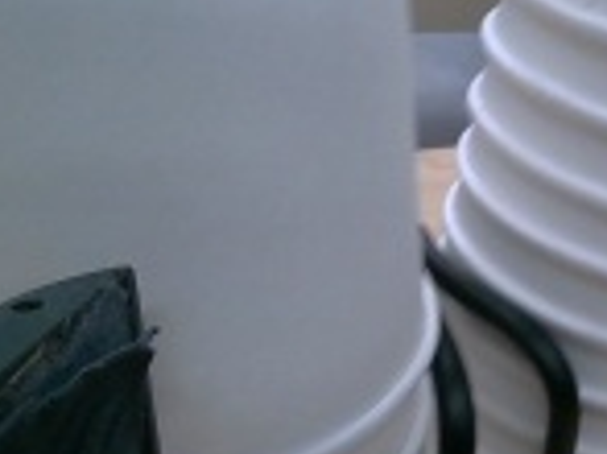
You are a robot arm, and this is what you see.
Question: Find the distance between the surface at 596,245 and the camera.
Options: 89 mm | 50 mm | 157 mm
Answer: 157 mm

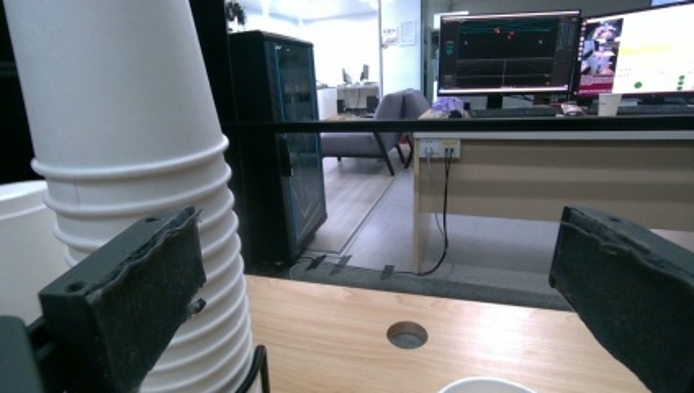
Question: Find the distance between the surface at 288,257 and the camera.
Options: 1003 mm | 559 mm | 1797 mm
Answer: 1797 mm

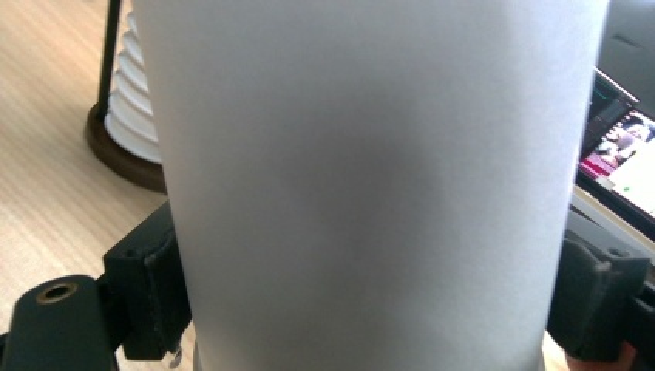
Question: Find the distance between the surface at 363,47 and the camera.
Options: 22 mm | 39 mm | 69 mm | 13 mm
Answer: 39 mm

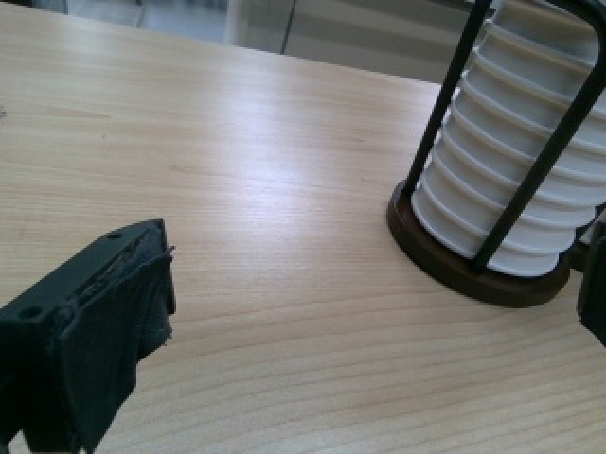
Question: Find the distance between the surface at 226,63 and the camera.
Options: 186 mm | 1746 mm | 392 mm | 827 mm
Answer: 392 mm

